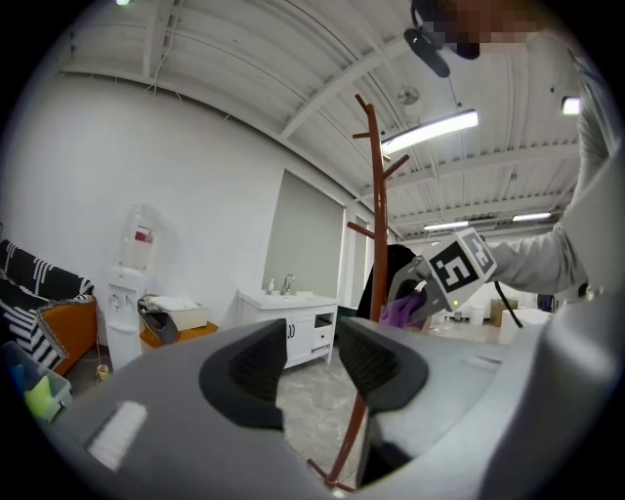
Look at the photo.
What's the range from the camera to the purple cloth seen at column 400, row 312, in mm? 229 millimetres
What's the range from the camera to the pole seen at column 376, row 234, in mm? 334 millimetres
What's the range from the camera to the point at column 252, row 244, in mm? 1465 millimetres
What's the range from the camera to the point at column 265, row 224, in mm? 1585 millimetres
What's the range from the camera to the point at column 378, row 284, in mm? 304 millimetres
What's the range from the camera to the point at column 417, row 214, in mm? 3227 millimetres
